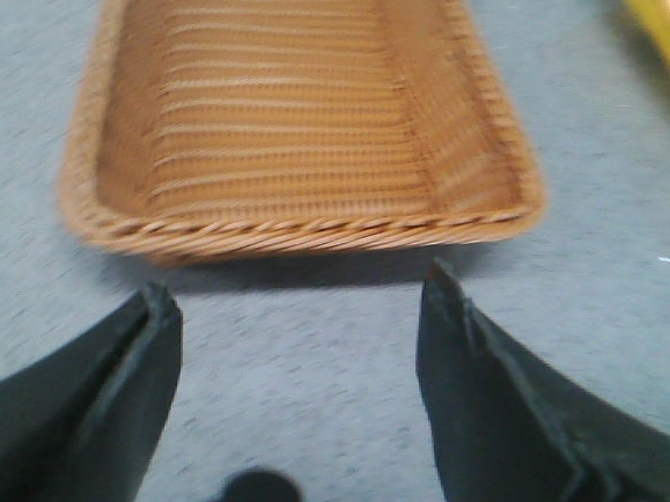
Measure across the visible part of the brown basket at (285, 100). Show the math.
Actual size ≈ 24.0 cm
Edges: (78, 105), (509, 105)
Size in pixels = 509 - 78 = 431 px
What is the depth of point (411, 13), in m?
0.432
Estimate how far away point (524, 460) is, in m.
0.077
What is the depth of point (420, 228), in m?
0.271
